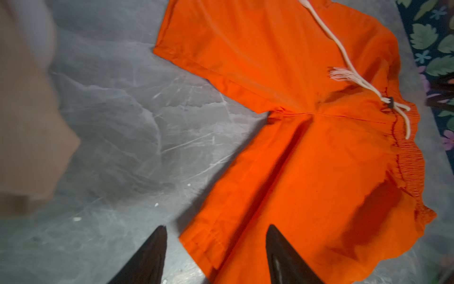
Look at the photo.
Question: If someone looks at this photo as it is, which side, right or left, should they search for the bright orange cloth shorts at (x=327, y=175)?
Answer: Right.

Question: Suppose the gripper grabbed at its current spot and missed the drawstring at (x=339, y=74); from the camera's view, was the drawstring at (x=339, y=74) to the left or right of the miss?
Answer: Right.

